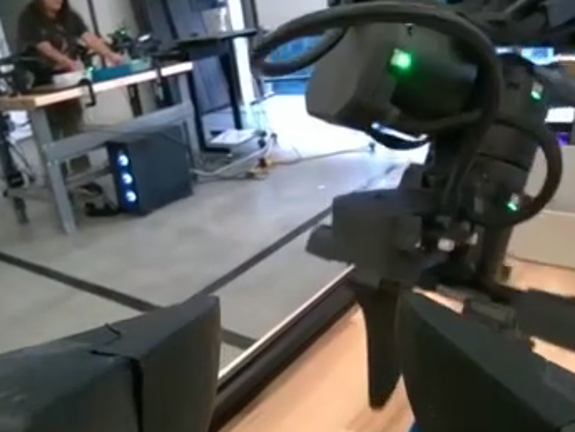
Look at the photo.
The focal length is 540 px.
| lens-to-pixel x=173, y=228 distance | 10 ft |
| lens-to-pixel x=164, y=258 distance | 9 ft |
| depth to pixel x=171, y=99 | 13 ft |
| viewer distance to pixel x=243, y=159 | 13 ft |
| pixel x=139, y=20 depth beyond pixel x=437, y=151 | 12 ft |
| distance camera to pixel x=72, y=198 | 12 ft |
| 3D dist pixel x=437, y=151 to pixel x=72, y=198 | 12 ft |
